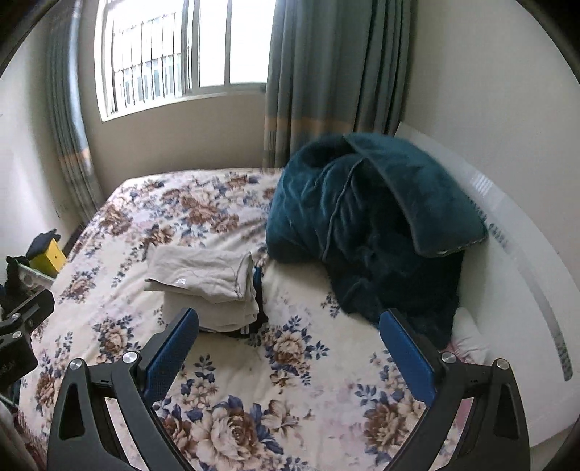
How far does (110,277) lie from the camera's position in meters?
0.444

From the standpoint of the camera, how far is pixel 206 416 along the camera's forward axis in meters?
0.261

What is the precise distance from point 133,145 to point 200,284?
101.5 cm

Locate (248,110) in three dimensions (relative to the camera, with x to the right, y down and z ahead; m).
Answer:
(-0.180, -0.605, 0.851)

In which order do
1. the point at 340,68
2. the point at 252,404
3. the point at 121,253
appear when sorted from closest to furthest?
the point at 252,404 < the point at 121,253 < the point at 340,68

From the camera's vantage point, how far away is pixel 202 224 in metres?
0.624

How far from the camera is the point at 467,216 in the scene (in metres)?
0.360

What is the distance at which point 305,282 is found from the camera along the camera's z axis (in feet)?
1.630

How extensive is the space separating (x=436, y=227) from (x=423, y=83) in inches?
27.90

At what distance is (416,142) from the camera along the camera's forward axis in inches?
28.29

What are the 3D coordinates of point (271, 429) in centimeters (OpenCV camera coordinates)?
(-2.8, 29.3, 26.1)

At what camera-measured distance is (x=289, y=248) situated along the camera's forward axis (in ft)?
1.638

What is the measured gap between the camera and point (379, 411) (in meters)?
0.281

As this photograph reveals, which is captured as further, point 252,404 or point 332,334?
point 332,334

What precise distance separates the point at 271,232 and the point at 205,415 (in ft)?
1.335

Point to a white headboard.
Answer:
(508,232)

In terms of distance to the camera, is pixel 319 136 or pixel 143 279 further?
pixel 319 136

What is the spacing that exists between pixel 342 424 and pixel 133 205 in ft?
3.027
